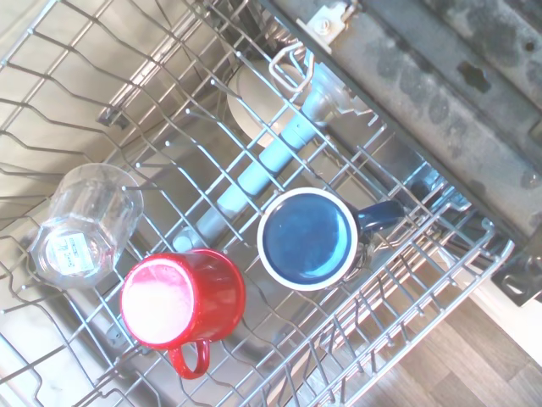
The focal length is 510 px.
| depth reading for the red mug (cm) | 42 |
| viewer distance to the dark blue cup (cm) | 42 |
